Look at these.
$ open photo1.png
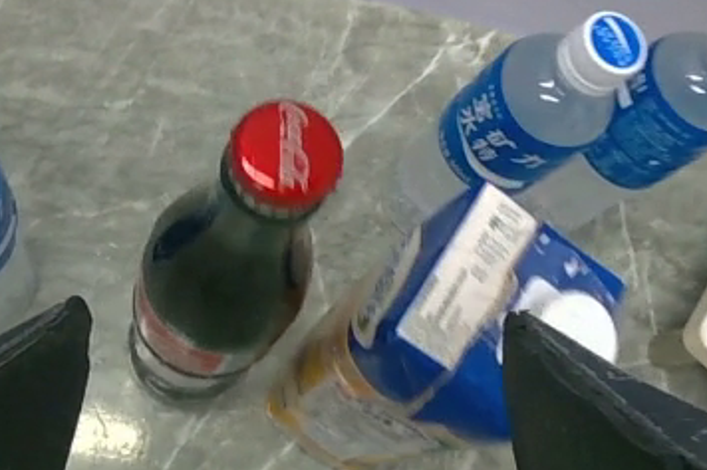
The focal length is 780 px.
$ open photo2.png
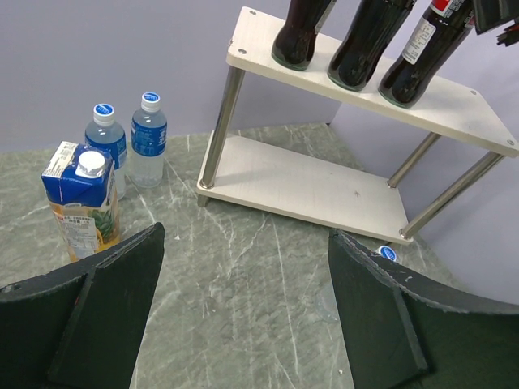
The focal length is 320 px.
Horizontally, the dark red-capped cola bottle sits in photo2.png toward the right.
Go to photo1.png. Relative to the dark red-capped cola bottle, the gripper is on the right.
